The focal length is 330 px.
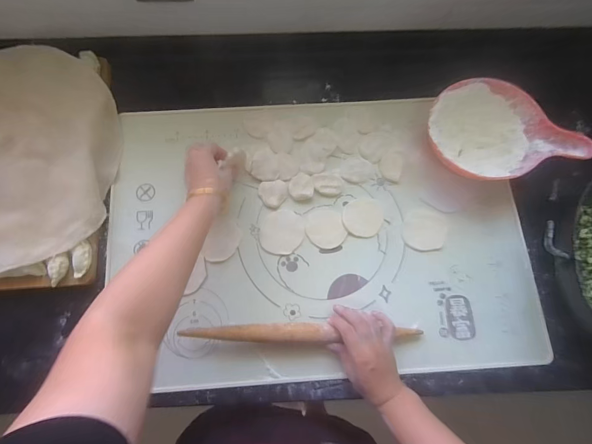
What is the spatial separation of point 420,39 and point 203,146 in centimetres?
58.9

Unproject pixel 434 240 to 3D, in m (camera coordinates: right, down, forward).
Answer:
(0.215, 0.030, 0.529)

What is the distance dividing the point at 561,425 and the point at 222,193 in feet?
4.647

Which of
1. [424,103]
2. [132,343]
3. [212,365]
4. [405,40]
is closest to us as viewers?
[132,343]

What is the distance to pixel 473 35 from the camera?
0.722 m

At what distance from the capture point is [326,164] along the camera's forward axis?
21.57 inches

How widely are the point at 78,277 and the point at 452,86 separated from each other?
642mm

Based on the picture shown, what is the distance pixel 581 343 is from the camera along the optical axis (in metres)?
0.496

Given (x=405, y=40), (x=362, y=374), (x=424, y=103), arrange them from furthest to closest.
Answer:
(x=405, y=40) > (x=424, y=103) > (x=362, y=374)

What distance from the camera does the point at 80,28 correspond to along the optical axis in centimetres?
60.8

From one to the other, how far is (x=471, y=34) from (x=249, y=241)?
0.643 metres

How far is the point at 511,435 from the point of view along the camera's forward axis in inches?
48.85

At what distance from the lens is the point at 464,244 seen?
0.532 metres

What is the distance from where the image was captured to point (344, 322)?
44.4cm

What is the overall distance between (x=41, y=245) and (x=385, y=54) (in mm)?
804

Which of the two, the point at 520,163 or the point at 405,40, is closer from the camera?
the point at 520,163

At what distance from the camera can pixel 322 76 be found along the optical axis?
872mm

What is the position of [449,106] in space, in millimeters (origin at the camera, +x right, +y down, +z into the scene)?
(241, -182, 542)

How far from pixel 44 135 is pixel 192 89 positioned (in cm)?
38.3

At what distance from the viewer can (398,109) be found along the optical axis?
0.588 metres

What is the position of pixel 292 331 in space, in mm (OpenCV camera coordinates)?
(-6, 149, 446)

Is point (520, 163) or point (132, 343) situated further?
point (520, 163)

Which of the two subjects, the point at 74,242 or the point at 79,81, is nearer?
the point at 74,242
